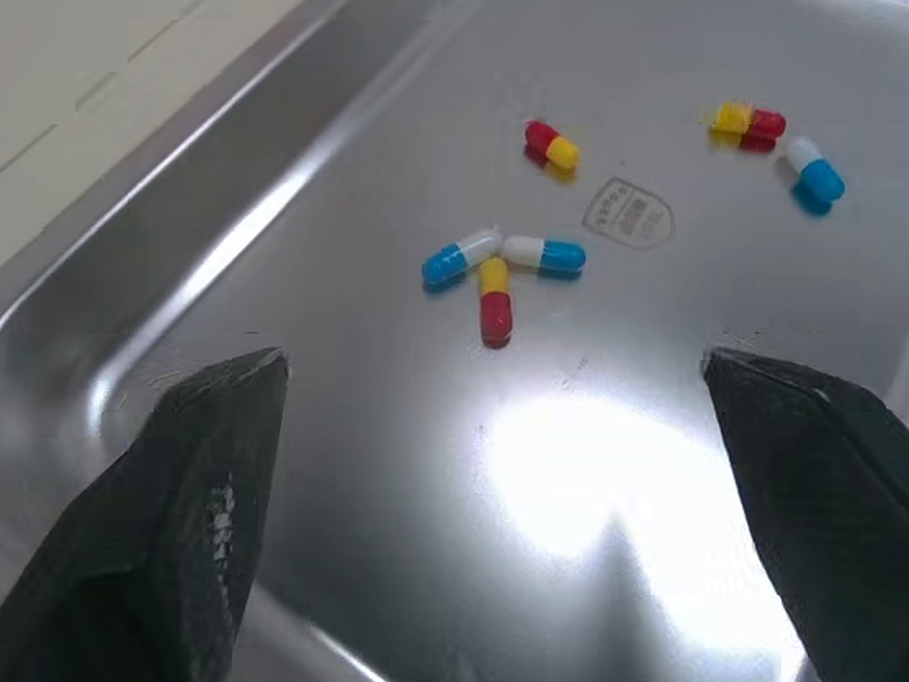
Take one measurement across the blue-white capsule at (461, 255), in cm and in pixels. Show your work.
Real size ≈ 2.2 cm
Edges: (423, 275), (501, 236)
Size in pixels = sqrt((501 - 423)^2 + (275 - 236)^2) = 87 px
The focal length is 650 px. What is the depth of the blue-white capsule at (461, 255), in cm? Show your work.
Depth = focal length * real size / size in pixels = 650 * 2.2 / 87 = 16.4 cm
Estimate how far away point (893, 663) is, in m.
0.062
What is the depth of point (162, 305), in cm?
16.4
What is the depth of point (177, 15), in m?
0.256
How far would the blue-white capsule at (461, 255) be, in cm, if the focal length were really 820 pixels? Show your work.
Depth = focal length * real size / size in pixels = 820 * 2.2 / 87 = 20.7 cm
